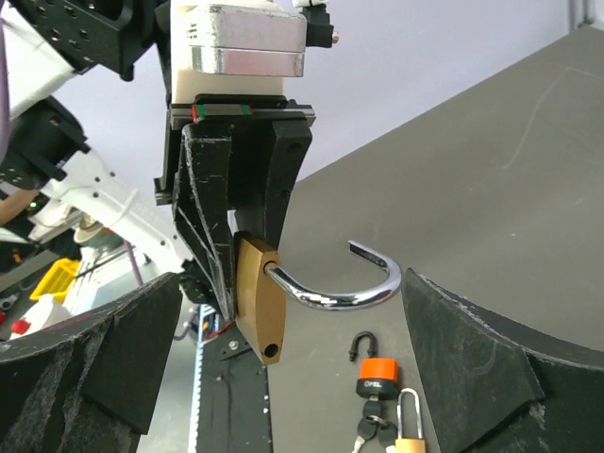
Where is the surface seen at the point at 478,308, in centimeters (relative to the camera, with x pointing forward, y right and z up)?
(10.7, 5.1, -2.3)

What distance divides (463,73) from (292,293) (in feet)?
2.425

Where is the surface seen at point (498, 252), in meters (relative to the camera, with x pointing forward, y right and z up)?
(0.467, 0.250, -0.029)

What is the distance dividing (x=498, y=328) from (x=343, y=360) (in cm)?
41.6

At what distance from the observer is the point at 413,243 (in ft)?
1.779

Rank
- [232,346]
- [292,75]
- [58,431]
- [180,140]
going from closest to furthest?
[58,431] → [292,75] → [180,140] → [232,346]

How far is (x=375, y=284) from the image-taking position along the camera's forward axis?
1.735 ft

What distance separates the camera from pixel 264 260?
193 mm

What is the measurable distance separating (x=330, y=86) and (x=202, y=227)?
0.577m

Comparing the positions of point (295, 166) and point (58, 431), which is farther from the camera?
point (295, 166)

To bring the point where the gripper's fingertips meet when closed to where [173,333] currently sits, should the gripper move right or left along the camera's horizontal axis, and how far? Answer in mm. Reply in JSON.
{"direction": "left", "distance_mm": 45}

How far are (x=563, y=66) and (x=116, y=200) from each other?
2.413ft

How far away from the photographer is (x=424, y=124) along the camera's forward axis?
707 millimetres

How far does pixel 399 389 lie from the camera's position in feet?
1.380

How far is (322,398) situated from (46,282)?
272.4 centimetres

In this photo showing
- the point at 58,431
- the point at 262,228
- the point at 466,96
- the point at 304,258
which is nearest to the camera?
the point at 58,431

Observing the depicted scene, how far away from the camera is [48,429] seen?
0.229 feet

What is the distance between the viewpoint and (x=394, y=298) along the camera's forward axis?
0.499m

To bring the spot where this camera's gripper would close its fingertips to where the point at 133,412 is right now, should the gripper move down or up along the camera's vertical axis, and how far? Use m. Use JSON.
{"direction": "down", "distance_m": 0.032}

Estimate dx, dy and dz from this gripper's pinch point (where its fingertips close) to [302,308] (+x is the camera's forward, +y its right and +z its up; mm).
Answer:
(419, 5, -100)

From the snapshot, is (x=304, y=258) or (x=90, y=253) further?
(x=90, y=253)

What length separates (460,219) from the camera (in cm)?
52.8

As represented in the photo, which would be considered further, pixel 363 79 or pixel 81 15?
pixel 363 79

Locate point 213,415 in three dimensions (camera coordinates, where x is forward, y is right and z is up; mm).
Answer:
(516, -124, -262)

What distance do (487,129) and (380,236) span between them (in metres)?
0.260

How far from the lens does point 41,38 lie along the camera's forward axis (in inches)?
10.02

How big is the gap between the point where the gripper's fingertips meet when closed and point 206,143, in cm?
8.0
